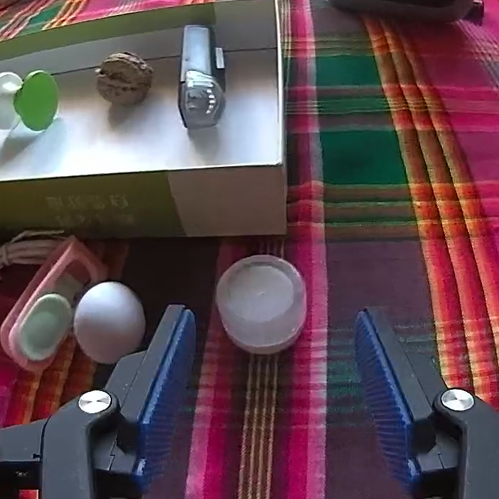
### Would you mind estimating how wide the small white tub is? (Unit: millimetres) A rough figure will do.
27

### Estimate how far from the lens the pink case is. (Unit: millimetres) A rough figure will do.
121

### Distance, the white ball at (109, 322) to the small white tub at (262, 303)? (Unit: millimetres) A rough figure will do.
46

